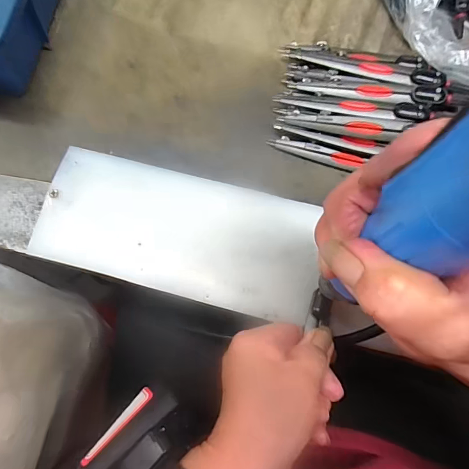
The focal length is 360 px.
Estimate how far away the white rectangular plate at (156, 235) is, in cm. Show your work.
Edge pixels: (42, 202), (318, 272)
Physical size ≈ 21.9 cm
Size in the image = √((318 - 42)² + (272 - 202)²) = 285 px
Distance from the camera = focal length · physical size / size in the image = 360 · 21.9 / 285 = 27.7 cm
